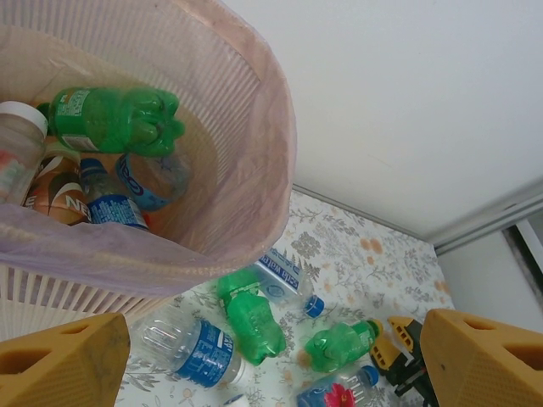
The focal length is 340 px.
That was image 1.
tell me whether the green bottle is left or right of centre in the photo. left
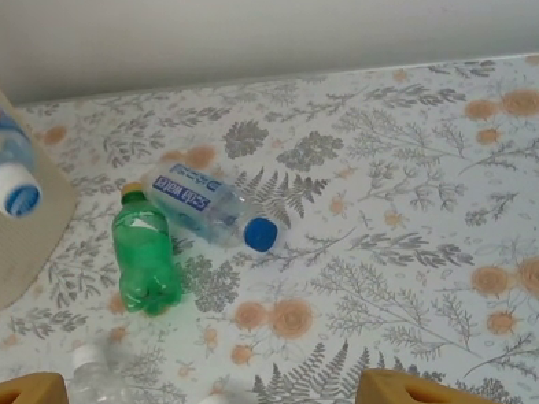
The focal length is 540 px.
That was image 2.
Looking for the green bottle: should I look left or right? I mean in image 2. left
